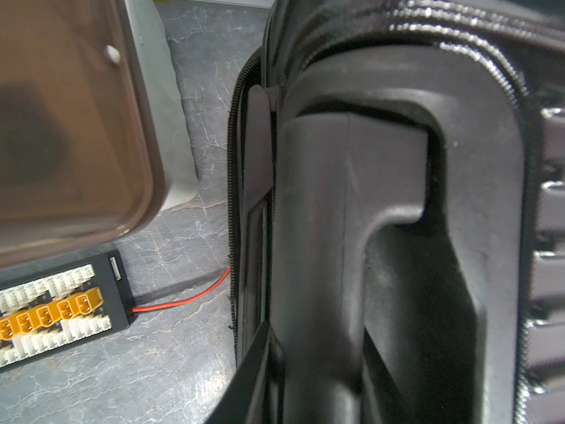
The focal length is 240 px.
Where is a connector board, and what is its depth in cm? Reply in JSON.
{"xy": [24, 320], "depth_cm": 19.5}
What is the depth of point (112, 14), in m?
0.104
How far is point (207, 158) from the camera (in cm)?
24.4
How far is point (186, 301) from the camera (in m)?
0.243
